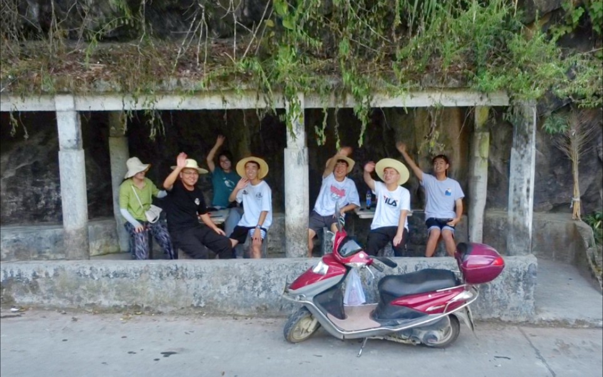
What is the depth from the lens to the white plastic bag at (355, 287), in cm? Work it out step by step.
Edges: (354, 267), (354, 305)
Actual size across the line of sight ~ 36.6 cm
Size in the image = 305 - 267 = 38 px
Focal length ~ 530 px
Depth = focal length * actual size / size in the image = 530 * 36.6 / 38 = 510.5 cm
